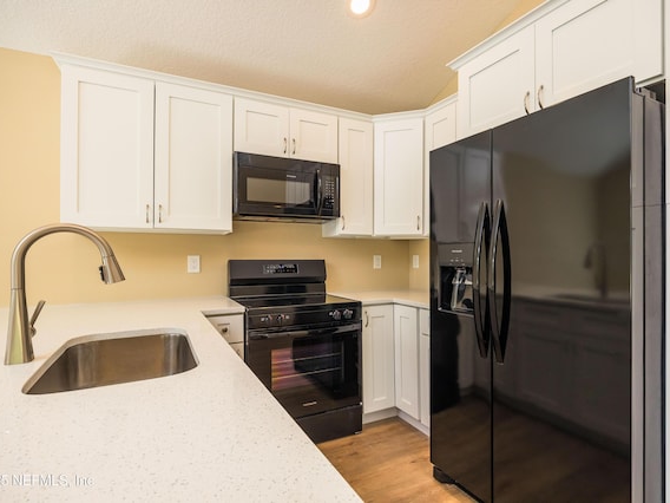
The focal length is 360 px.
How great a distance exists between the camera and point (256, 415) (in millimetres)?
711

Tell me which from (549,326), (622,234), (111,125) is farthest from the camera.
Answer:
(111,125)

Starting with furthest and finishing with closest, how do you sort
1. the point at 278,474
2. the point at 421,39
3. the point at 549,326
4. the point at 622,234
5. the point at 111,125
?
the point at 421,39, the point at 111,125, the point at 549,326, the point at 622,234, the point at 278,474

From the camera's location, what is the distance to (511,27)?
1673 millimetres

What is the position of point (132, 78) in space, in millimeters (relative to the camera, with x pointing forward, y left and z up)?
(2098, 1170, 1001)

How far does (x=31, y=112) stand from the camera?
85.7 inches

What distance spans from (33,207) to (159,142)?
85cm

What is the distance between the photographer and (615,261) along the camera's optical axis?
3.67 ft

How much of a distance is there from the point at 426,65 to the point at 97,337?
2751 millimetres

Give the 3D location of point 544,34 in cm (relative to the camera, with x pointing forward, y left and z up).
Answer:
(154, -92, 95)

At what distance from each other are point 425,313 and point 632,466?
1.31 meters

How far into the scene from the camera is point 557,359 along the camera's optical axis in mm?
1287

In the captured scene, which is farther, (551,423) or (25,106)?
(25,106)

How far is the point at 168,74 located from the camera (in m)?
2.16

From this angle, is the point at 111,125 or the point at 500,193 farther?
the point at 111,125

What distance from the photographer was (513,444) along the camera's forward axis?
4.81ft

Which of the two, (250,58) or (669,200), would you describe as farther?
(250,58)

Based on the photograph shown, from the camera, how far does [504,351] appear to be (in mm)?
1483

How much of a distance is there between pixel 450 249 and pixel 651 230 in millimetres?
773

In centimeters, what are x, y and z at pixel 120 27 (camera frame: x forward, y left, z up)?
(208, 123, 128)

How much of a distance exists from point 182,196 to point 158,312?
0.74 m

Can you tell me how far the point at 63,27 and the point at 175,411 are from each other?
2364 millimetres

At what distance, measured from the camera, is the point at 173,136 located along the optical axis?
2210 mm
